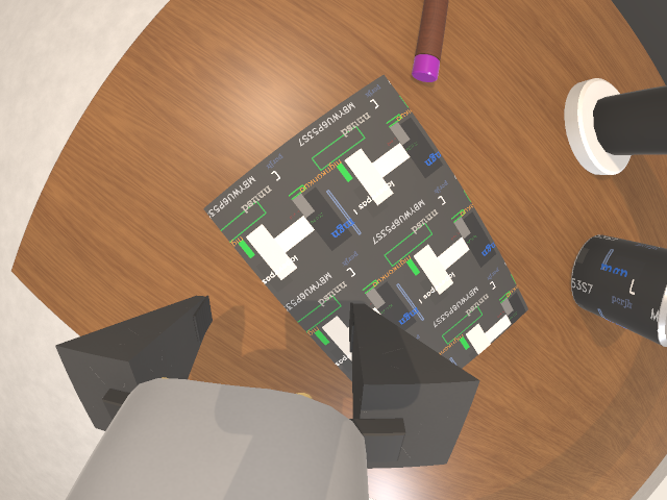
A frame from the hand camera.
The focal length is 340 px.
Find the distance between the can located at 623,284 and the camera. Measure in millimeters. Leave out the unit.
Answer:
199
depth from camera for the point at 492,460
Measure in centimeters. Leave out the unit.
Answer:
29.5
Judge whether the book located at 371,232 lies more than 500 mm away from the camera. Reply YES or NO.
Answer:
NO
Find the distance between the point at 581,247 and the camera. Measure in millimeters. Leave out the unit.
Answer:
262
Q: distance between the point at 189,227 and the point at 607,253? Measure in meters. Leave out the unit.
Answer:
0.328
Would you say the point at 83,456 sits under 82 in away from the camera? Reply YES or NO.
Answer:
YES
